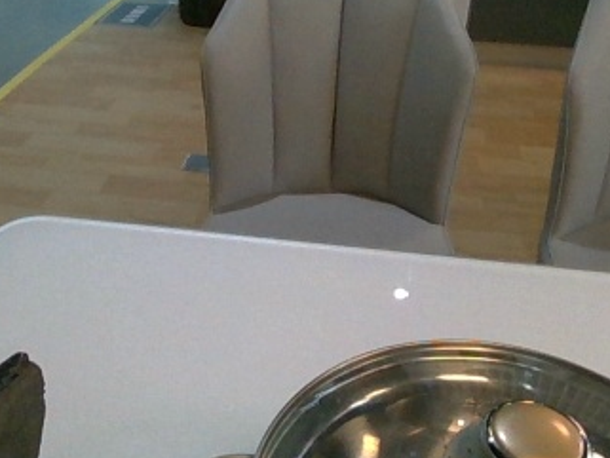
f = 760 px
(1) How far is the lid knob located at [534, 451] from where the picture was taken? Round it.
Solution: Approx. 0.32 meters.
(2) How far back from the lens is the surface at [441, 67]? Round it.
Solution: Approx. 1.29 meters.
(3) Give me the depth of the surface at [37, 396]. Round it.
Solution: Approx. 0.10 meters.
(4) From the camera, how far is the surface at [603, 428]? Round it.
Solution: Approx. 0.41 meters.
